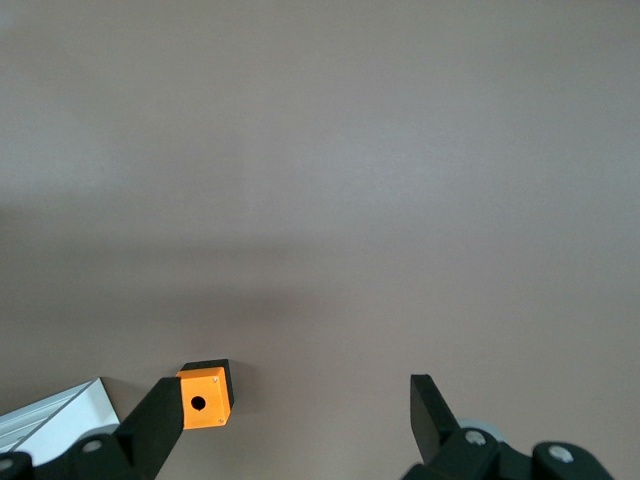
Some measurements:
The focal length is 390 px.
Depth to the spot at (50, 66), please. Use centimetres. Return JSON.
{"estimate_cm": 57.3}
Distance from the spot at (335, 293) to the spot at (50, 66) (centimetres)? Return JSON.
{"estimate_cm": 54.9}
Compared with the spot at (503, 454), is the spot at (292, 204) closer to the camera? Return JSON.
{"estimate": false}
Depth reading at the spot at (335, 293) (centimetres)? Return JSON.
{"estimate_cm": 61.0}
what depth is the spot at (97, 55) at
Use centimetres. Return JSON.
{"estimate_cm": 57.1}
